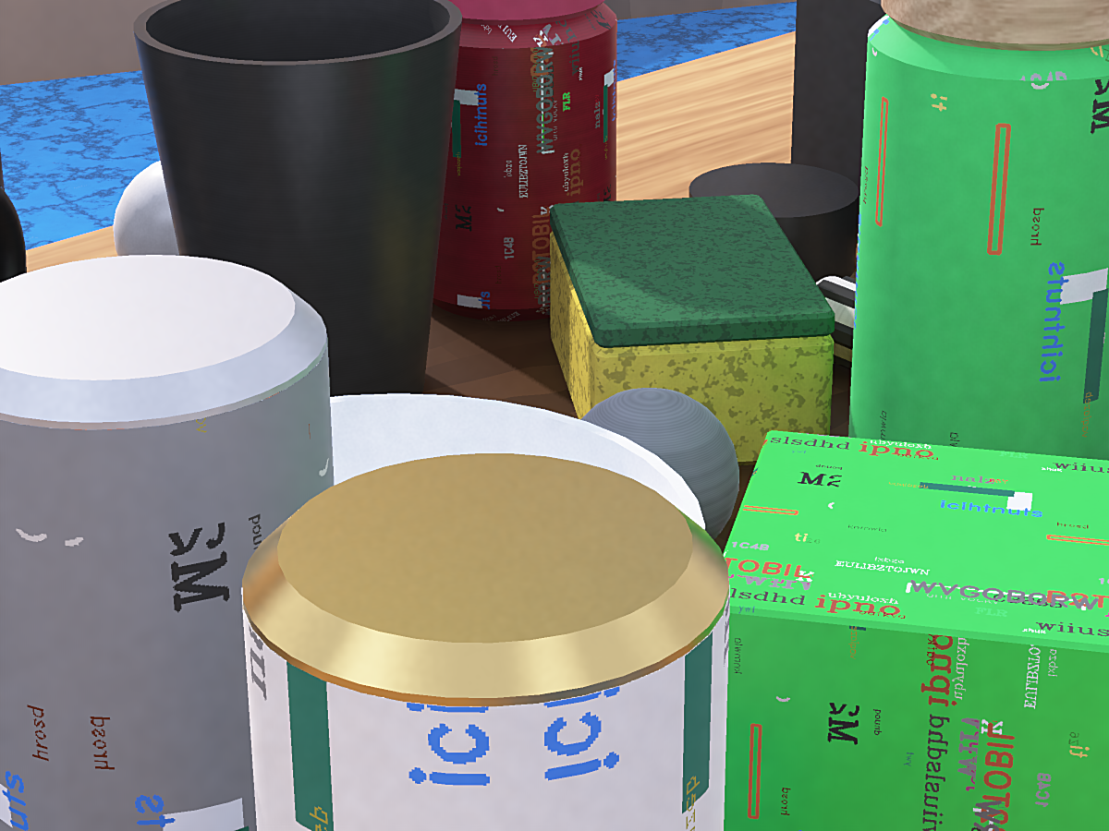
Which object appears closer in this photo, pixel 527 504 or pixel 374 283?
pixel 527 504

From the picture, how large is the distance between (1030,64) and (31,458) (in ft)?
0.87

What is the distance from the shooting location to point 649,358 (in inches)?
22.77

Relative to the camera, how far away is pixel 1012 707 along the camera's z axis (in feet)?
1.19

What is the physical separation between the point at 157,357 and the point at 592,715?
3.69 inches

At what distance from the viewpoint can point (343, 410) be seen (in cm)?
52.6

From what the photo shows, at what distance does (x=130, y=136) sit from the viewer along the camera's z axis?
3.67 meters

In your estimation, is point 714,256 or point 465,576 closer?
point 465,576

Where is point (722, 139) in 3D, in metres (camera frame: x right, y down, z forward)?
(0.057, -0.094, 0.832)

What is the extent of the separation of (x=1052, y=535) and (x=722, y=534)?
17.9 centimetres

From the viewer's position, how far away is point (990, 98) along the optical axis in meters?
0.50

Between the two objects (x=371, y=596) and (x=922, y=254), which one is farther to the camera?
(x=922, y=254)

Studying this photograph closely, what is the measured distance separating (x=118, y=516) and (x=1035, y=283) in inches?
10.42

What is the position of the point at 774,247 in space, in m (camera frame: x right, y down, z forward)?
(0.056, -0.043, 0.621)

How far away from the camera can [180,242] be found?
0.61 m

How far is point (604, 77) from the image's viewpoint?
2.176 ft

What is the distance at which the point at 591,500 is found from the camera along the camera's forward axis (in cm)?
27.4
